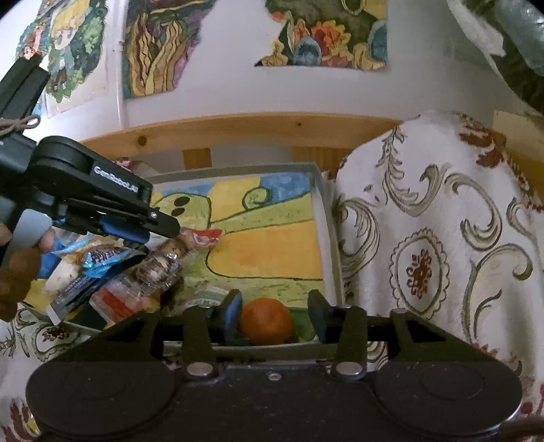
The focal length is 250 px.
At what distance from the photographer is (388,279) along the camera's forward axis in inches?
7.66

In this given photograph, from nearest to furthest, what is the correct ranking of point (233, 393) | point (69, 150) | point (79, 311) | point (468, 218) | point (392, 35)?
point (233, 393) < point (69, 150) < point (468, 218) < point (79, 311) < point (392, 35)

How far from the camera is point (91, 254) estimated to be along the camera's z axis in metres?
0.205

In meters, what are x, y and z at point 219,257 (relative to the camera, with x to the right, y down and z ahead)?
(-0.056, 0.024, 0.252)

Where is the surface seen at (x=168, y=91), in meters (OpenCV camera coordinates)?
(-0.208, -0.278, 0.406)

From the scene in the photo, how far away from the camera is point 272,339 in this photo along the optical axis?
0.158m

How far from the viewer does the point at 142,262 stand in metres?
0.206

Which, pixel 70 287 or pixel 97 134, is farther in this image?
pixel 97 134

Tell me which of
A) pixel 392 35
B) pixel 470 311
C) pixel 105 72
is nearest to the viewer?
pixel 470 311

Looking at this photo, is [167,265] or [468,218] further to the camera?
[167,265]

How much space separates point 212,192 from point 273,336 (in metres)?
0.236

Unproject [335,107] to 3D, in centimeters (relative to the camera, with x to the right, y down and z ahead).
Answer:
(10.5, -22.2, 39.7)

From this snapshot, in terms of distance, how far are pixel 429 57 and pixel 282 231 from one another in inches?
16.85

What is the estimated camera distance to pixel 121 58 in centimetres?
36.5

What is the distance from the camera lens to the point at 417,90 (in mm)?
356

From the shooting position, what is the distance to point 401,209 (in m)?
0.223

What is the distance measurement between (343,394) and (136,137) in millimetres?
486

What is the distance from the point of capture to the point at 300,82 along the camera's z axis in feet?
1.259

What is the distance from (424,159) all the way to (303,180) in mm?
159

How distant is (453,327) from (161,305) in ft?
0.728

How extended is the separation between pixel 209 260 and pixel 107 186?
0.474 ft

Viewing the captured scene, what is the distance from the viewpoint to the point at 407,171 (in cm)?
23.4

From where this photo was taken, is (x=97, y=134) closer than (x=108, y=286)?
No
